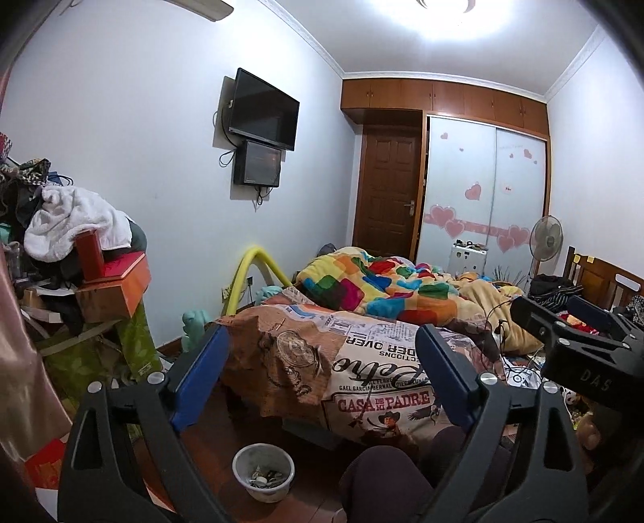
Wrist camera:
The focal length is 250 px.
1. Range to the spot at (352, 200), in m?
3.5 m
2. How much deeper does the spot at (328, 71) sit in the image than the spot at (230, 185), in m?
0.7 m
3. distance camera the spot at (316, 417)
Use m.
0.6 m
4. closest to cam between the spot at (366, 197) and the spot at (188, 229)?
the spot at (188, 229)
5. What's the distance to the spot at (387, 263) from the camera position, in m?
1.5 m
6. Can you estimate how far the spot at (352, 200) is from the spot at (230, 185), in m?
2.3 m
